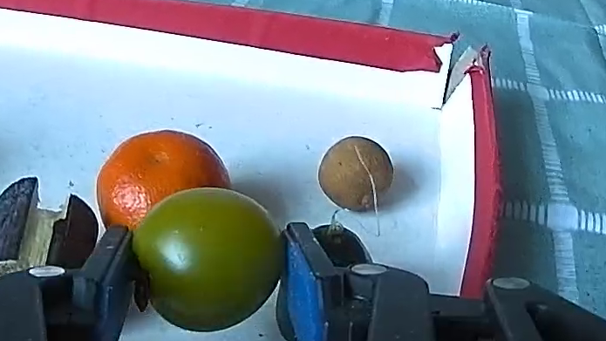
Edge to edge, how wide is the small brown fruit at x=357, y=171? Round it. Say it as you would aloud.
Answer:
three centimetres
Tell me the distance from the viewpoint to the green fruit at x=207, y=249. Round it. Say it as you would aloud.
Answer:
twelve centimetres
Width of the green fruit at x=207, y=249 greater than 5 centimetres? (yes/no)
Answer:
no
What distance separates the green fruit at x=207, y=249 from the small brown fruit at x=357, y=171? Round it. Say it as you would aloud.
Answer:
twelve centimetres
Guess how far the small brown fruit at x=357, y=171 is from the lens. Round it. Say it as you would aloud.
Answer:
twenty-three centimetres
